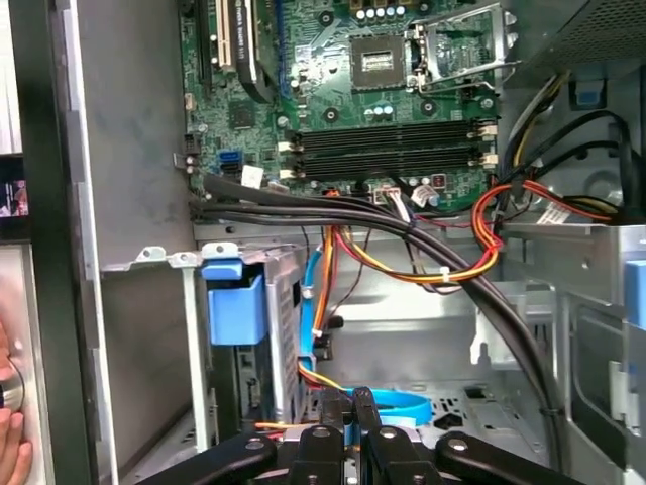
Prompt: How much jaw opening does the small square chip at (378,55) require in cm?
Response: 4.0 cm

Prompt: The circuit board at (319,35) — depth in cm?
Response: 31.1 cm

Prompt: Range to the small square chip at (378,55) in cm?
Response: 30.5 cm

